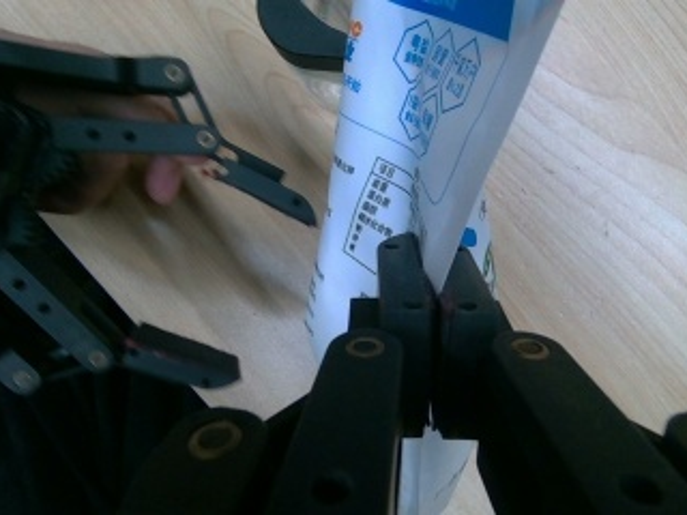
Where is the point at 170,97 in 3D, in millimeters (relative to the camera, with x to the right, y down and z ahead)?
(-58, -55, 164)

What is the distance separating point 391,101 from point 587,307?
169 mm

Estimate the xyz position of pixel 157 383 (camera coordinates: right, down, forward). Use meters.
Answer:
(-0.103, 0.070, 0.270)

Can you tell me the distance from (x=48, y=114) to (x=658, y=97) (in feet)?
0.848

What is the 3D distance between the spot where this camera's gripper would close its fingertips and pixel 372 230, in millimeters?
28

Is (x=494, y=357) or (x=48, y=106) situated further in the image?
(x=48, y=106)

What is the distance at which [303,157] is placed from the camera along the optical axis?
0.240m

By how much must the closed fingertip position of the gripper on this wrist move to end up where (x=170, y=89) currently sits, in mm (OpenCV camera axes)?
(-75, -62, 47)

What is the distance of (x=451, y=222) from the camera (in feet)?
0.305

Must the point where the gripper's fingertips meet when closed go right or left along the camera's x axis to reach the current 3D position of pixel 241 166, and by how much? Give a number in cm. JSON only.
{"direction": "left", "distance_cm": 5.3}

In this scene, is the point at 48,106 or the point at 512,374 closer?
the point at 512,374

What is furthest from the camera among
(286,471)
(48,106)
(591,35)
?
(591,35)

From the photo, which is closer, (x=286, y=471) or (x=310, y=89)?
(x=286, y=471)

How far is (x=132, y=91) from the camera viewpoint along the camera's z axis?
0.519ft

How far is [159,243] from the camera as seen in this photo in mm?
253

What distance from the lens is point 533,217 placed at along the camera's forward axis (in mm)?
229

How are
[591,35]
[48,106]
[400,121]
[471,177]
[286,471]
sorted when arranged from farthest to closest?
[591,35], [48,106], [400,121], [471,177], [286,471]

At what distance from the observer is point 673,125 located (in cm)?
21.8

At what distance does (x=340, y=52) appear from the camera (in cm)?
15.5

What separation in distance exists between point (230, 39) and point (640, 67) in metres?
0.206

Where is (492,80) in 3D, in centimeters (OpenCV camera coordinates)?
(2.7, -3.3, 8.4)

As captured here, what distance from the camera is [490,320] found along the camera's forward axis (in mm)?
76

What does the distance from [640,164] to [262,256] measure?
7.76 inches

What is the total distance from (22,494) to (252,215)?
7.33 inches

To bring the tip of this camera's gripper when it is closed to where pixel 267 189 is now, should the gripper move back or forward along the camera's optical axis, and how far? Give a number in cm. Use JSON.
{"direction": "forward", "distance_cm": 5.5}

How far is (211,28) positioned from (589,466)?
0.256 m

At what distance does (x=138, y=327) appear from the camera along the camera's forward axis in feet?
0.583
